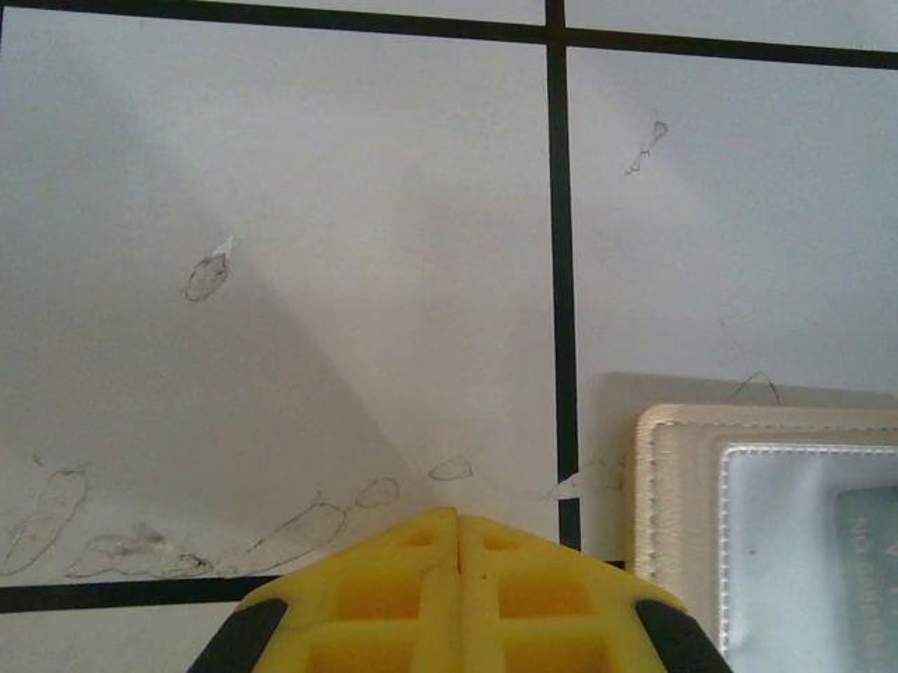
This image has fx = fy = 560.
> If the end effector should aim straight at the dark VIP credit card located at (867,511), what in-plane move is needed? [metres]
That's 0.075 m to the right and 0.000 m up.
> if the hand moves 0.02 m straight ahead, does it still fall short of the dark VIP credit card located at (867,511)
Nope
